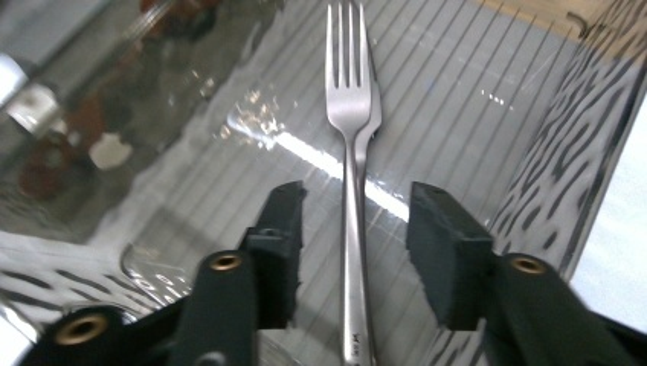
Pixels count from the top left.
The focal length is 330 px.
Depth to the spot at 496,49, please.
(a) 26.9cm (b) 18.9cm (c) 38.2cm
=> (b)
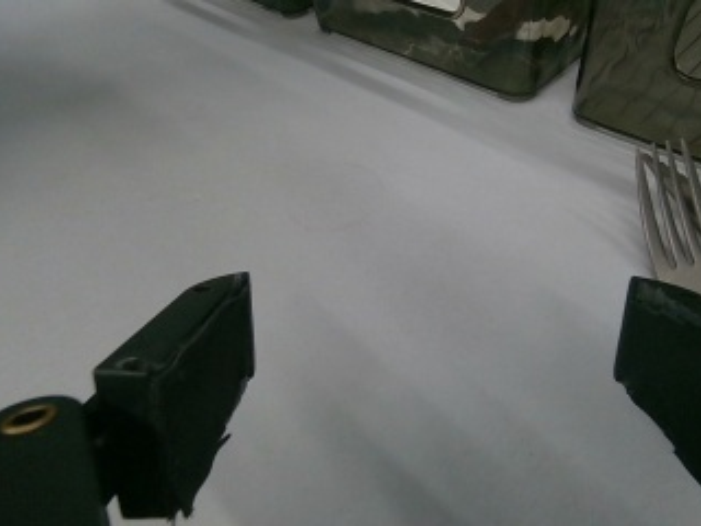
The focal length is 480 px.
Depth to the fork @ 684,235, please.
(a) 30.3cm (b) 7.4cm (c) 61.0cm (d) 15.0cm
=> (d)
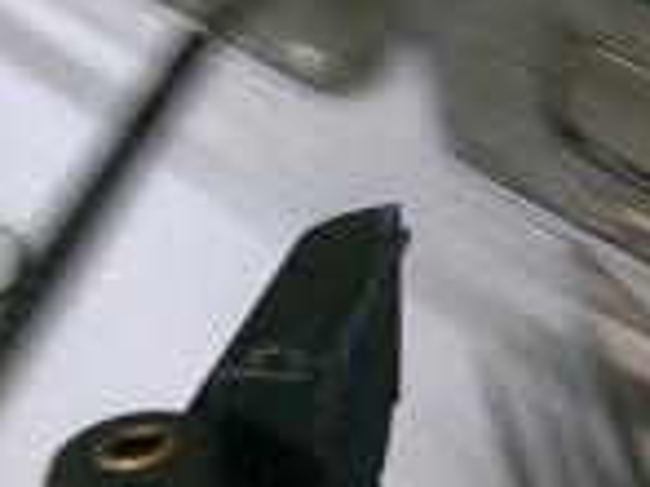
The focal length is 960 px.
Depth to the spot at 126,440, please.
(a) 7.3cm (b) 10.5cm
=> (a)
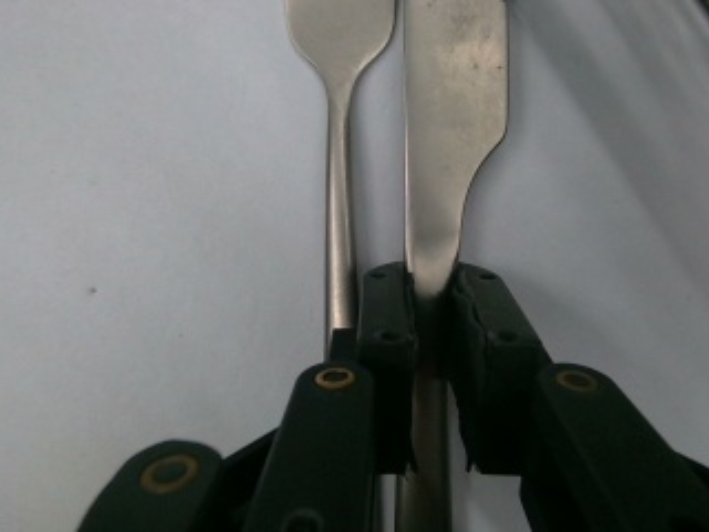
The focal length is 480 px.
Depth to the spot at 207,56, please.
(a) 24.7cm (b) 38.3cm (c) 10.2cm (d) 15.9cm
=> (c)
